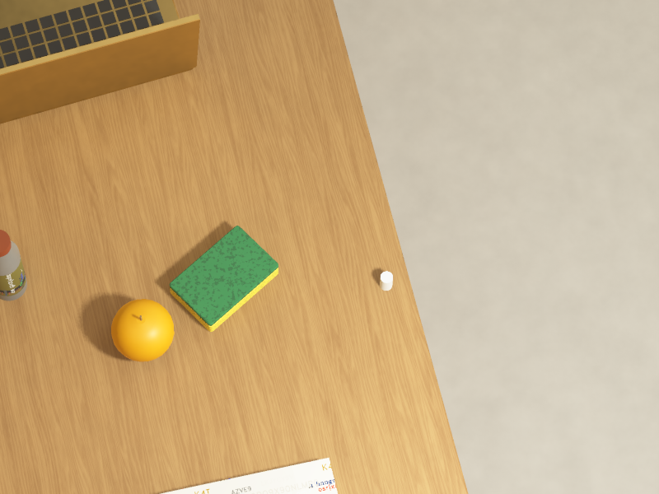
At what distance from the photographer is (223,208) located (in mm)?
2850

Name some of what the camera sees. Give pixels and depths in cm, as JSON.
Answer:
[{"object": "sponge", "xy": [224, 278], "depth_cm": 278.5}]

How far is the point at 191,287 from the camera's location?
9.118 ft

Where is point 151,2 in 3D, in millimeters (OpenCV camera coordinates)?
(-227, -312, 2950)

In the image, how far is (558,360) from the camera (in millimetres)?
3525

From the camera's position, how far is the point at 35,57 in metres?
2.92

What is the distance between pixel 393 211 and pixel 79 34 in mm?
833

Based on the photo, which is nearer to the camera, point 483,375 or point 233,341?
point 233,341

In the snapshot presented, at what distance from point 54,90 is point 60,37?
0.417ft

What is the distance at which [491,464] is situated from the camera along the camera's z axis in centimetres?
345.6

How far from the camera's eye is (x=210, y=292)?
2.78 m

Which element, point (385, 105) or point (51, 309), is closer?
point (51, 309)

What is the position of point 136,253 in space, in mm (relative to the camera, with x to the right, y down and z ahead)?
(-235, 8, 2825)

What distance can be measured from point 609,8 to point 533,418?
2.370 feet

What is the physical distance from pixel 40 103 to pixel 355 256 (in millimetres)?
433

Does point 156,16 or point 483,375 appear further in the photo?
point 483,375

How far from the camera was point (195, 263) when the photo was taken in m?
2.79

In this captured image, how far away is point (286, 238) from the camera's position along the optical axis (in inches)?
111.65
